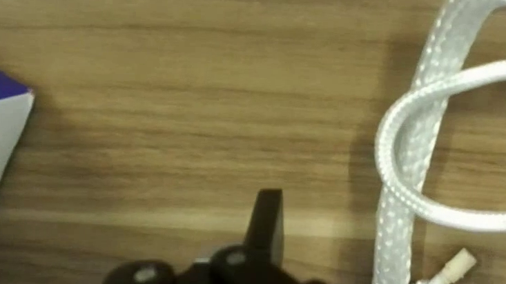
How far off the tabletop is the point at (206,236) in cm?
0.0
